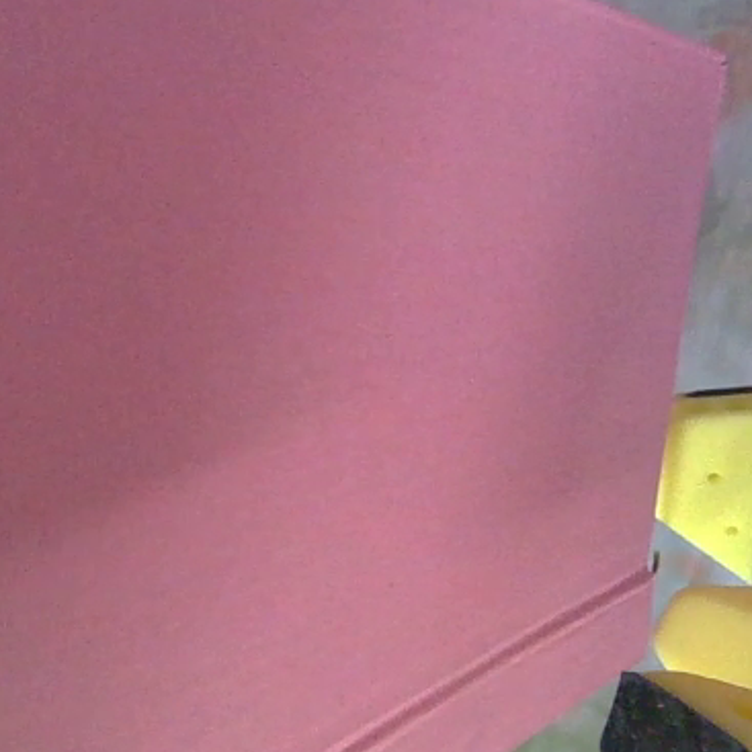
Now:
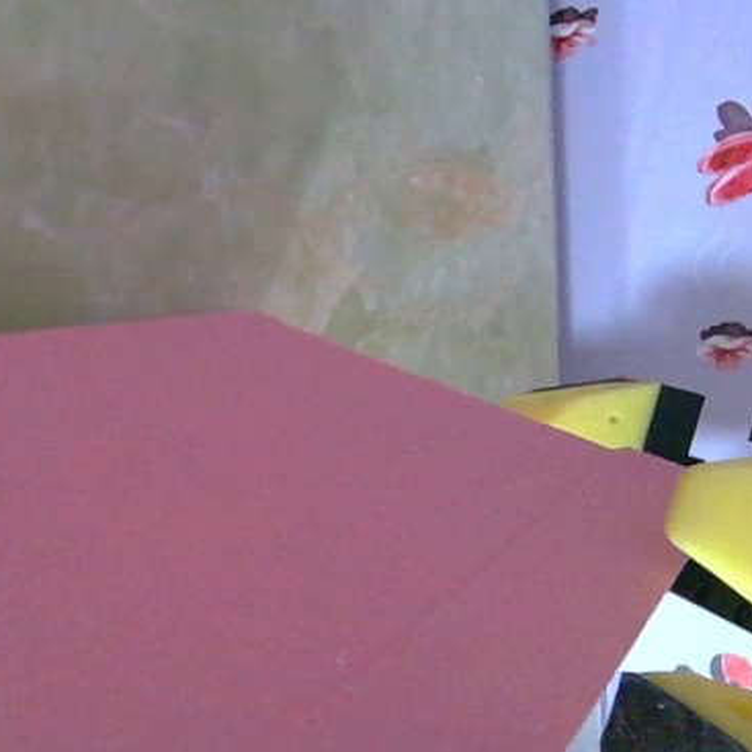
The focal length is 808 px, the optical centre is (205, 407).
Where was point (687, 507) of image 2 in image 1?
moved
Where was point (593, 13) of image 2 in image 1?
out of view
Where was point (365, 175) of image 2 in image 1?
out of view
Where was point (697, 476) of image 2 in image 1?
moved
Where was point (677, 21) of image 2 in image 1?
out of view
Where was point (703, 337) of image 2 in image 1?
out of view
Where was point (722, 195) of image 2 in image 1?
out of view
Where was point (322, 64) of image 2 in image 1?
out of view
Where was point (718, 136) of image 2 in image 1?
out of view
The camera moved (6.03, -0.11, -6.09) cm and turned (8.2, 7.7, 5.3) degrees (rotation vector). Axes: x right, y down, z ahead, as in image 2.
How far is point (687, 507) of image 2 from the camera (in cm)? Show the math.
In image 1: it moved, so can't triangulate
Estimated depth ≈ 15.0 cm
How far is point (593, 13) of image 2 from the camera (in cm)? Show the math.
In image 1: out of view, so can't triangulate
Estimated depth ≈ 61.1 cm
